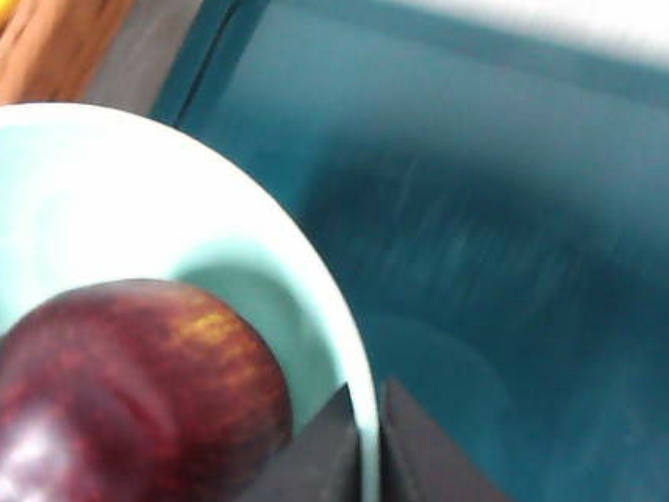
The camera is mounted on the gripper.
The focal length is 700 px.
How far is the spot at pixel (x=527, y=96) from where the picture was taken?
Options: 1.433 m | 0.436 m | 0.790 m | 0.240 m
=> 0.240 m
Could you estimate how far the plum at pixel (x=107, y=433) is from the camera?
Options: 0.060 m | 0.107 m
=> 0.107 m
Measured from the camera, is the spot at pixel (x=536, y=78) farther than the spot at pixel (x=629, y=471)?
Options: Yes | No
=> Yes
